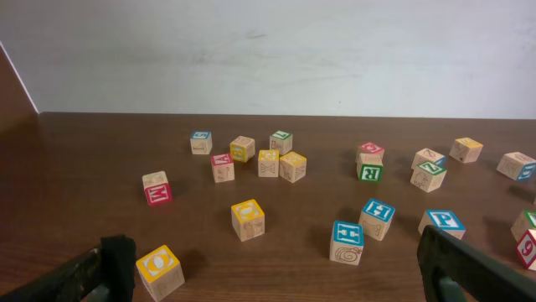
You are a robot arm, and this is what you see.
Tell me the width of the red-lettered cube at 157,189 in the real world.
3.0 cm.
Before I do anything, I need to know how wide the yellow cube at 293,162 is.
3.9 cm.
Can you tell how far the red-lettered cube at 157,189 is from the camera?
35.4 cm.
